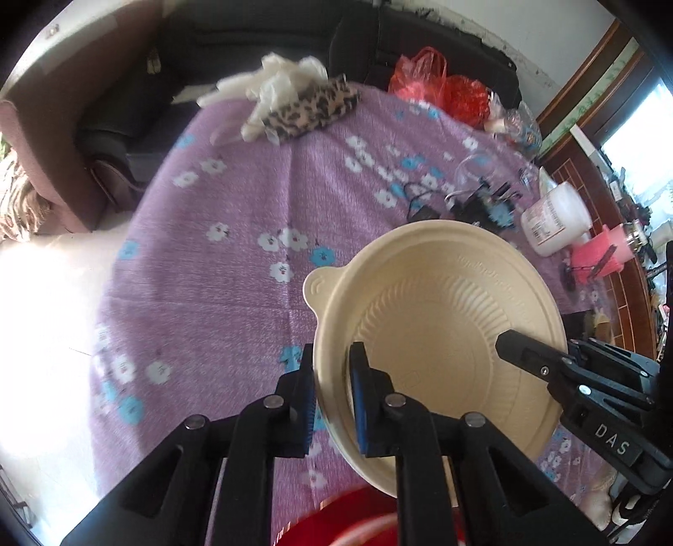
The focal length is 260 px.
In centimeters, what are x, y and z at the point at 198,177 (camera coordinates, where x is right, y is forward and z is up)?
(-13.9, 22.3, 10.9)

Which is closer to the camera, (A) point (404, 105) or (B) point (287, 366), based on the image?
(B) point (287, 366)

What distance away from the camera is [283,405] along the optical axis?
2.97 inches

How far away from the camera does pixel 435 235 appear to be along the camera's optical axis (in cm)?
13.1

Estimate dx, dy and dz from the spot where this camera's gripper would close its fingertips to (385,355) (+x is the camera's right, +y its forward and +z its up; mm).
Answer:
(30, 10, -6)

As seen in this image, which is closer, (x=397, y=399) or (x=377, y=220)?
(x=397, y=399)

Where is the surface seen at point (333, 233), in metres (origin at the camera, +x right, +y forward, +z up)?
(0.000, 0.241, 0.047)

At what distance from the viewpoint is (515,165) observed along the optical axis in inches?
15.31

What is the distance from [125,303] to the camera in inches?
6.42

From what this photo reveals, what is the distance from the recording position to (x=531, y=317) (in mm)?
125

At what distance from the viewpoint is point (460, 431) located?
6.2cm

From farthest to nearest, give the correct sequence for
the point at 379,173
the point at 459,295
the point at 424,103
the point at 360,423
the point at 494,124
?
the point at 494,124
the point at 424,103
the point at 379,173
the point at 459,295
the point at 360,423

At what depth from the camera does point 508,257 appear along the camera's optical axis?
4.98 inches

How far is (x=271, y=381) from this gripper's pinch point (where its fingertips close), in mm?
80

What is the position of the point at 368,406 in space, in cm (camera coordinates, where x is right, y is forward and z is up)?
(1.1, 7.6, -4.0)

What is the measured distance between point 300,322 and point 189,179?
0.183 m

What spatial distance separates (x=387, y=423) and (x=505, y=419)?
108 mm

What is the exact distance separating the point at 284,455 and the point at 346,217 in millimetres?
222

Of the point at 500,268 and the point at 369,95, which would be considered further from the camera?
the point at 369,95

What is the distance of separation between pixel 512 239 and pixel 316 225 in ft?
0.929

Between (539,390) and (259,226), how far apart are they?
0.252 metres

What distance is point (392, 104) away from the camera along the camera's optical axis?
1.150ft

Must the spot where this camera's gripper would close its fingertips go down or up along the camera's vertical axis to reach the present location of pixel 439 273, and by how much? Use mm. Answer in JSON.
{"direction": "up", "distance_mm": 41}

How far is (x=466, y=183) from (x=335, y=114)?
0.687 feet

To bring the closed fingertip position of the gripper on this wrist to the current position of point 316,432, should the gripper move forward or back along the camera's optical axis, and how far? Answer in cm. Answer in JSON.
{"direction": "forward", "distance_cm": 4.6}

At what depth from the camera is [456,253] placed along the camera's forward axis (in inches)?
5.44

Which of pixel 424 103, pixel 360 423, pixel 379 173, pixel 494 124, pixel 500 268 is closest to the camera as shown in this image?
pixel 360 423
